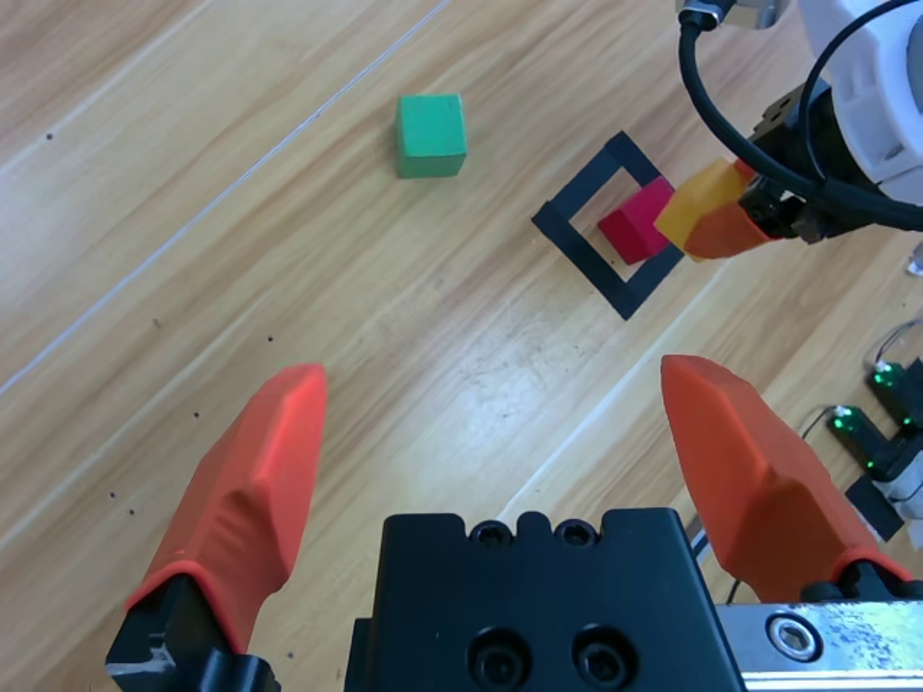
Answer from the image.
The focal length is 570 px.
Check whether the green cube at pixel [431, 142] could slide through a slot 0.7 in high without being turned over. no
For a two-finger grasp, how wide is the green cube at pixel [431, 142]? approximately 1.7 in
